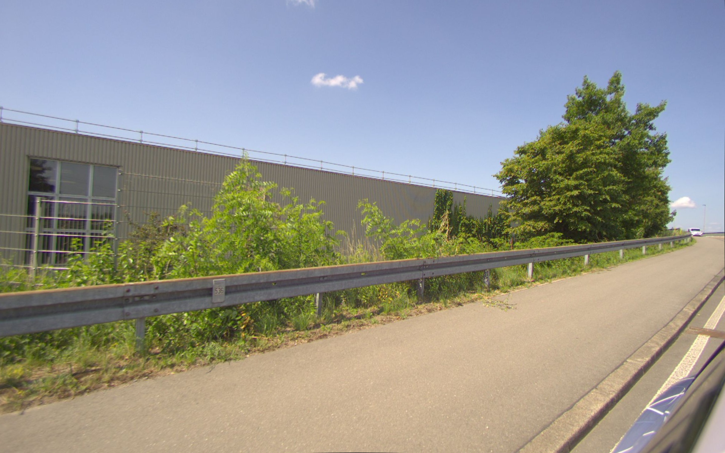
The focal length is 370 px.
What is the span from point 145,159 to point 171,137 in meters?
2.08

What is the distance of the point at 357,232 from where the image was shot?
31065mm

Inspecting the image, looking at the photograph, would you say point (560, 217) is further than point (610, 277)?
Yes

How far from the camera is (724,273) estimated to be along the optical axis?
35.4 feet

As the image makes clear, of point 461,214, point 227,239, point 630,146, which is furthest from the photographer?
point 461,214

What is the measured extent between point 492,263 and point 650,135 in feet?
70.7

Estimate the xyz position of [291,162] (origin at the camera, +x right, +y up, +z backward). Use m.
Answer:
(-4.90, 4.24, -27.71)

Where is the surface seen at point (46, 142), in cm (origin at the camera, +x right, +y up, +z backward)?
(-1650, 406, -1985)

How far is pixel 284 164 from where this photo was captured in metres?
27.4

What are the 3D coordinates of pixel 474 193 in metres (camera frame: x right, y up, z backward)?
(12.23, 2.95, -39.27)

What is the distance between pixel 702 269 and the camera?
1162 cm

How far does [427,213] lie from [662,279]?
2623 centimetres

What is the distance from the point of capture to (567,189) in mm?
18364

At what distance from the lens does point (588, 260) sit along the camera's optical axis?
11315 mm

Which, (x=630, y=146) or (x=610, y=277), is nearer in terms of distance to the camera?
(x=610, y=277)

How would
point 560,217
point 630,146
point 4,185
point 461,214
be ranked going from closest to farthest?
point 560,217 < point 4,185 < point 630,146 < point 461,214

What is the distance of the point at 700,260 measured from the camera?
14.2 meters

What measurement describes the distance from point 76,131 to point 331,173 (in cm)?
1622

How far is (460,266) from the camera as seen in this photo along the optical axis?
255 inches

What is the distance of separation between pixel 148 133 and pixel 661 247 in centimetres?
2924

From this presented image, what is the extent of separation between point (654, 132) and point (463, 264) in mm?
22453

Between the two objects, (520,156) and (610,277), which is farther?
(520,156)

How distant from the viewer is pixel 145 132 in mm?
22582
